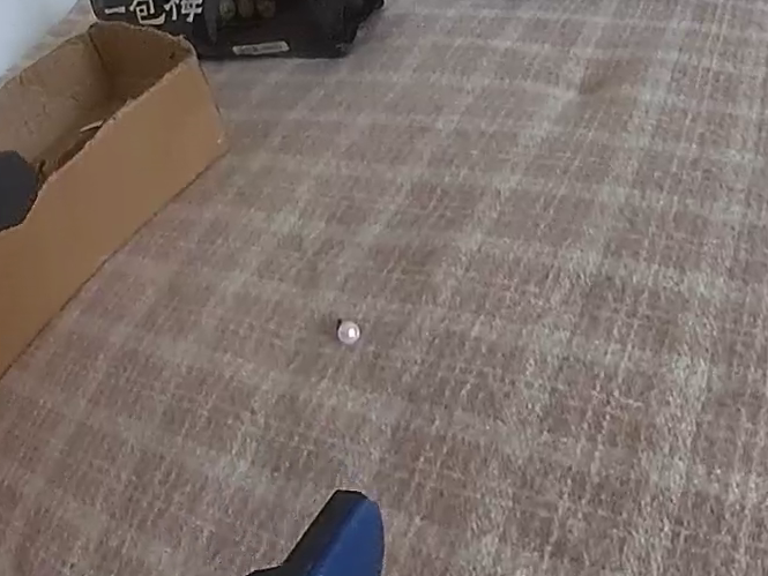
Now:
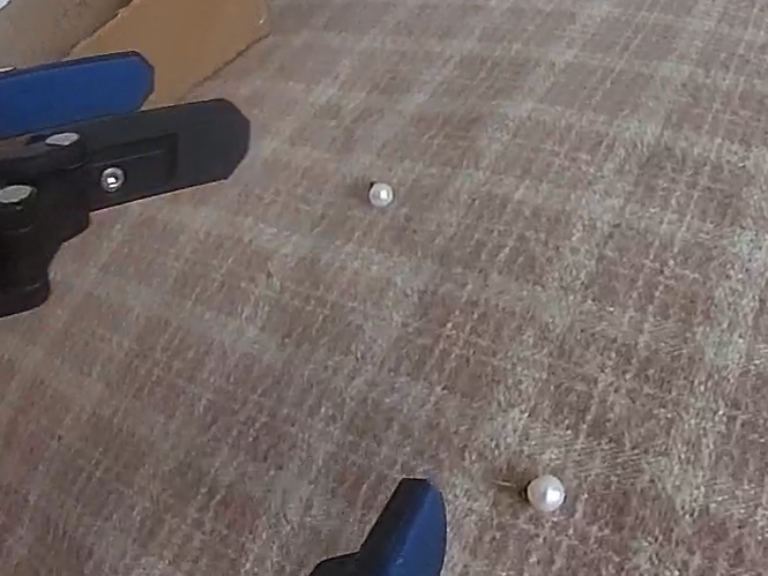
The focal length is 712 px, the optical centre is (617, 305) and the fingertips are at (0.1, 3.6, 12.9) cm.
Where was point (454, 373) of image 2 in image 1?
[430, 504]
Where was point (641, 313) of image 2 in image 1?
[592, 442]
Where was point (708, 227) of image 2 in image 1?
[648, 356]
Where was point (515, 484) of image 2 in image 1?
out of view
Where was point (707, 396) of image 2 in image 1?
[653, 515]
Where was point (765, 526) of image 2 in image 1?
out of view
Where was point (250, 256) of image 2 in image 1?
[232, 393]
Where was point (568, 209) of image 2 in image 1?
[521, 344]
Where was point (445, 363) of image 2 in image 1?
[421, 495]
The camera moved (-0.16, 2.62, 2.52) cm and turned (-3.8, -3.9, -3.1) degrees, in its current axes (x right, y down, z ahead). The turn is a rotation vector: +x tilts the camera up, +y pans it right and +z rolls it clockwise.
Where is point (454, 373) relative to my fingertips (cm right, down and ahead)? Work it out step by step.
In image 1: (430, 504)
Lens distortion: too large to triangulate
Depth by eye: about 19.2 cm
Right of the camera = (x - centre x) * depth / focal length = (454 - 617) * 19.2 / 712 = -4.4 cm
Down from the camera = (y - centre y) * depth / focal length = (373 - 305) * 19.2 / 712 = 1.8 cm
Offset = (right, down, depth) - fingertips = (-4.4, 1.8, 19.2) - (0.1, 3.6, 12.9) = (-4.5, -1.8, 6.3) cm
Is that point where the fingertips would close? no
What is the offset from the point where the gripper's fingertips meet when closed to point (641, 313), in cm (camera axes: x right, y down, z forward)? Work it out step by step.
In image 1: (592, 442)
Lens distortion: small
Corrected for the turn = (592, 442) rotated by (3.8, 3.9, 3.1) degrees = (634, 393)
Parallax in y = 393 - 313 = 80 px
Pixels from centre = 393 - 305 = 88 px
Depth = (focal length * move down - pixels from centre * move ahead) / parallax = (712 * 2.62 - 88 * 2.52) / 80 = (1865.44 - 221.76) / 80 = 1643.68 / 80 = 20.5 cm
Right of the camera = (x - centre x) * depth / focal length = (641 - 617) * 20.5 / 712 = 0.7 cm
Down from the camera = (y - centre y) * depth / focal length = (313 - 305) * 20.5 / 712 = 0.2 cm
Offset = (right, down, depth) - fingertips = (0.7, 0.2, 20.5) - (0.1, 3.6, 12.9) = (0.6, -3.4, 7.6) cm
Is that point where the fingertips would close? no
